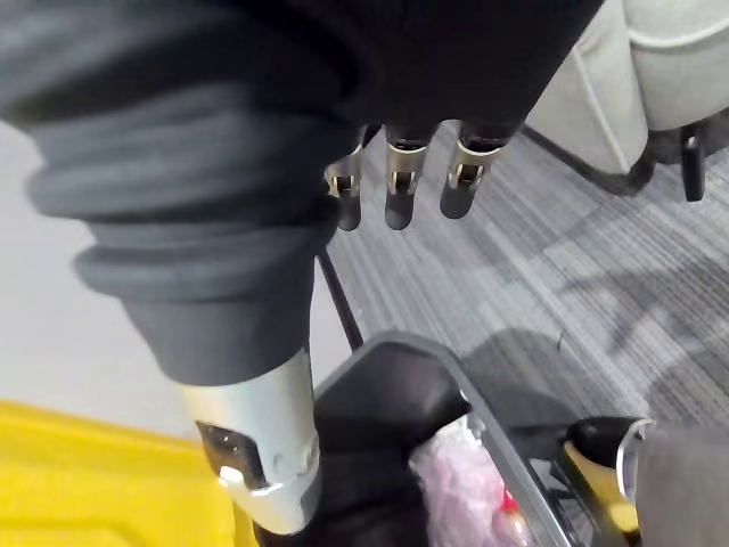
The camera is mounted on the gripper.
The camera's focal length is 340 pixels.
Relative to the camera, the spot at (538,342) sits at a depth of 23.0 in.
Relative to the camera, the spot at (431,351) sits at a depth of 10.7 in.
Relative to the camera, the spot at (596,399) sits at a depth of 19.9 in.
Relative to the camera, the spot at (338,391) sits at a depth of 12.3 in.
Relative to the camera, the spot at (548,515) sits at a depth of 7.8 in.
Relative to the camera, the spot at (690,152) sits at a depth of 17.0 in.
